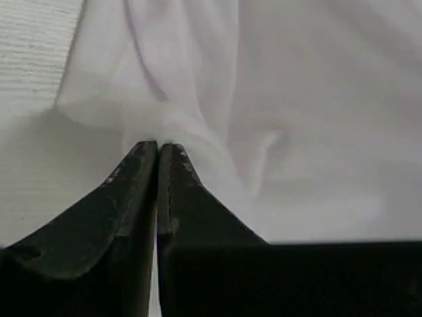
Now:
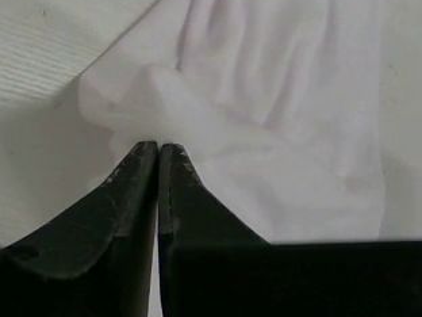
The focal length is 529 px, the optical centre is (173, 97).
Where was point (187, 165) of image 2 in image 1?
on the gripper
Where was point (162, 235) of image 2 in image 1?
on the gripper
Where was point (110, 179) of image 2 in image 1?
on the gripper
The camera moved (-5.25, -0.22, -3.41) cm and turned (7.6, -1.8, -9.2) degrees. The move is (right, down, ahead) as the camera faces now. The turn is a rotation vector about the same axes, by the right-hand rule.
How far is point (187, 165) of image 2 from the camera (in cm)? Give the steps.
Same point in image 1: it moves with the camera, so can't triangulate
Depth: about 12.4 cm
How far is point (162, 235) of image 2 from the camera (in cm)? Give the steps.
Same point in image 1: it moves with the camera, so can't triangulate
Depth: about 8.4 cm
